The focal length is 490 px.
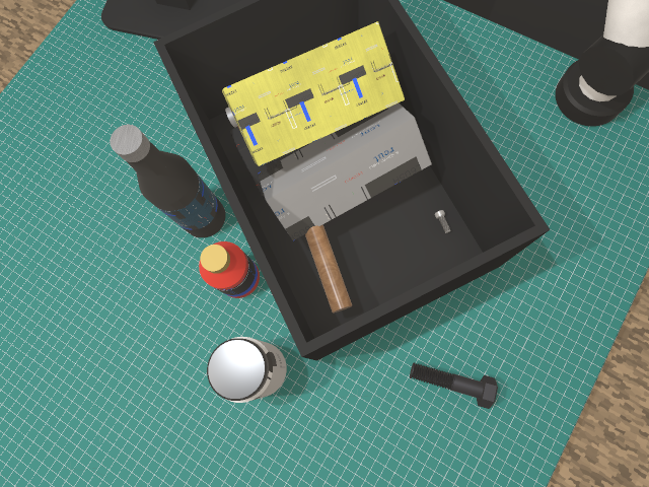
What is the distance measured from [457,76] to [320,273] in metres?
0.355

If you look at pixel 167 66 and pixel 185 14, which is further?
pixel 185 14

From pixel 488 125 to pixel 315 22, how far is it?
269 millimetres

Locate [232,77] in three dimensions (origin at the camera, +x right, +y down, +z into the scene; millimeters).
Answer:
(-121, -218, 640)

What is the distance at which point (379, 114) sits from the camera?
57.2 centimetres

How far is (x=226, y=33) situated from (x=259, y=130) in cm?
14.0

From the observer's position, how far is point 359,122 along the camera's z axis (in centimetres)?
57.9

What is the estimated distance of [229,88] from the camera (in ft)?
1.641

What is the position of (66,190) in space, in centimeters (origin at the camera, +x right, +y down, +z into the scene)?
(-36.5, -7.5, 68.9)

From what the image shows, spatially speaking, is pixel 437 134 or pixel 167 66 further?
pixel 437 134

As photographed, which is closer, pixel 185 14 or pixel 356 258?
pixel 356 258

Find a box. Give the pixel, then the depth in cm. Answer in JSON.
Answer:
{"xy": [314, 93], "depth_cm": 52.1}

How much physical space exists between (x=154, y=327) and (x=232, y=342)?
18.7 cm

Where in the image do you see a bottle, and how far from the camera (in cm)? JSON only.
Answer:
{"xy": [169, 183], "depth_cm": 50.4}

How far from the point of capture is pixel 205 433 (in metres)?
0.594

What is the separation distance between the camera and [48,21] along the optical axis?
5.934 feet

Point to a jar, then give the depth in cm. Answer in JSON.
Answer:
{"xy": [245, 369], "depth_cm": 48.6}

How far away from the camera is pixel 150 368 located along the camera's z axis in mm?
618

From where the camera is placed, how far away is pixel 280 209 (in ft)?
1.826

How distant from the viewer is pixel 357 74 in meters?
0.527
